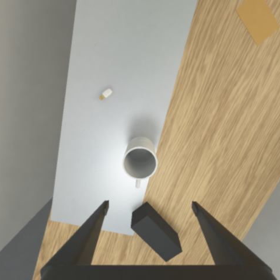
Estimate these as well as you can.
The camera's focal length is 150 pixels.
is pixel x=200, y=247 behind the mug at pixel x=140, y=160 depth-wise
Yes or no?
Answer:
Yes.
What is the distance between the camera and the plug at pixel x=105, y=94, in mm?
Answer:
The depth is 332mm.
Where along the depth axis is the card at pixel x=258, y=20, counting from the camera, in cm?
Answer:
The depth is 30.2cm.
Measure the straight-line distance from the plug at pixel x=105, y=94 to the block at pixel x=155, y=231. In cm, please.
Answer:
I'd say 33.7cm.
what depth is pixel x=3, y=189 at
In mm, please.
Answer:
Its depth is about 736mm.
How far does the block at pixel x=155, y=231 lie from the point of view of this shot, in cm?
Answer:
Its depth is about 36.3cm.
